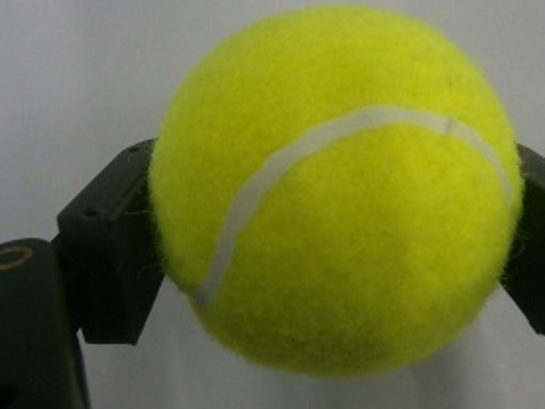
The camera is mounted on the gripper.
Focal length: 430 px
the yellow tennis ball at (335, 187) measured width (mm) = 63
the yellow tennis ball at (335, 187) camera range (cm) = 6.0
